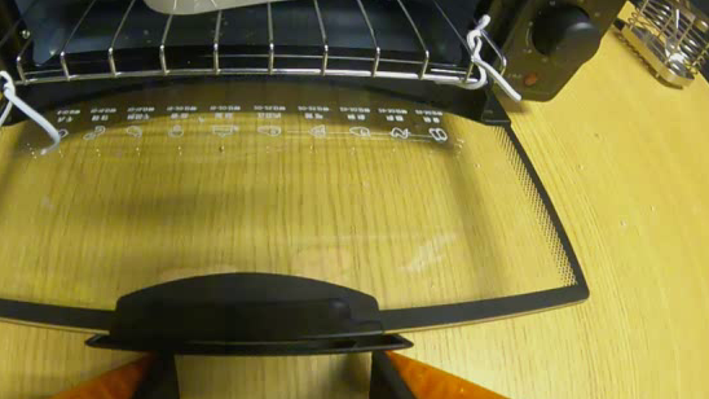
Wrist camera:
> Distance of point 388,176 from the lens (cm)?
22.8cm.
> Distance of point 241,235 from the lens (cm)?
19.4cm.
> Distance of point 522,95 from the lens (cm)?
24.6cm.
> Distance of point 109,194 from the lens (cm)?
19.0cm.
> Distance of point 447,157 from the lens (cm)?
24.5cm.
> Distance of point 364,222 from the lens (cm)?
21.0cm.
